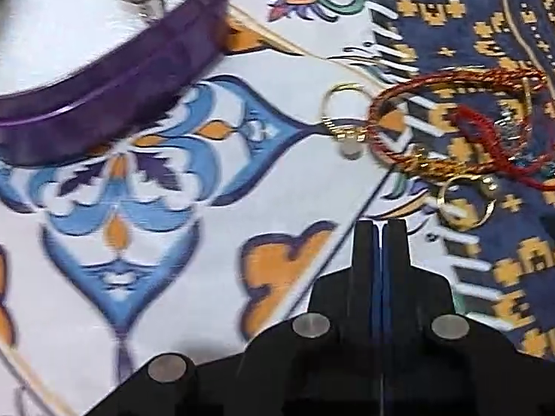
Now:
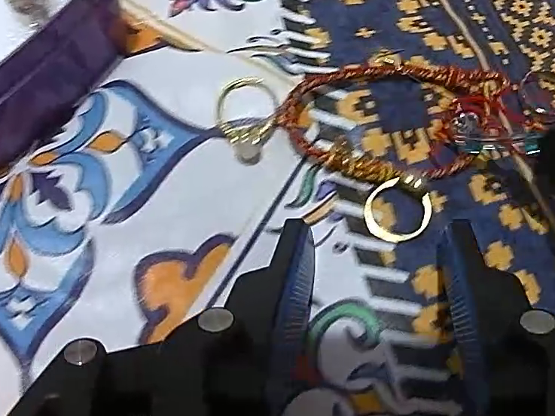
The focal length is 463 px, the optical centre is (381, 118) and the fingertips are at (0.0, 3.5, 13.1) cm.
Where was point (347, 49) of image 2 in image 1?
[431, 65]
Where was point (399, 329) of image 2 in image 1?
[482, 312]
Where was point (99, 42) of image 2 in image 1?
[205, 38]
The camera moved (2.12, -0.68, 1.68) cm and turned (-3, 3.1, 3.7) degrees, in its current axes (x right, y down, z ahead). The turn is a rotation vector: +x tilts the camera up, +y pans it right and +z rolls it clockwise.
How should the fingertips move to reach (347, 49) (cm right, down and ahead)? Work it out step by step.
Match in image 1: (431, 65)
Lens distortion: small
With the camera's turn undone = (431, 65) rotated by (3, -3.1, -3.7) degrees = (402, 38)
Disparity in x = 402 − 347 = 55 px
Pixels from centre = 402 − 381 = 21 px
Depth = (focal length × move right − pixels from centre × move ahead) / disparity = (463 × 2.12 − 21 × 1.68) / 55 = (981.56 − 35.28) / 55 = 946.28 / 55 = 17.2 cm
Right of the camera = (x − centre x) × depth / focal length = (347 − 381) × 17.2 / 463 = -1.3 cm
Down from the camera = (y − centre y) × depth / focal length = (49 − 118) × 17.2 / 463 = -2.6 cm
From the fingertips = (right, down, depth) − fingertips = (-1.3, -2.6, 17.2) − (0.0, 3.5, 13.1) = (-1.3, -6.1, 4.1) cm
Between the fingers? no
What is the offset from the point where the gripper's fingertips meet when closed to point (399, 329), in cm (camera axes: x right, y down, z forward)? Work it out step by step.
Match in image 1: (482, 312)
Lens distortion: too large to triangulate
Depth by eye ≈ 11.4 cm
Right of the camera ≈ 0.5 cm
Down from the camera ≈ 5.6 cm
From the fingertips = (right, down, depth) − fingertips = (0.5, 5.6, 11.4) − (0.0, 3.5, 13.1) = (0.5, 2.1, -1.7) cm
Between the fingers? maybe
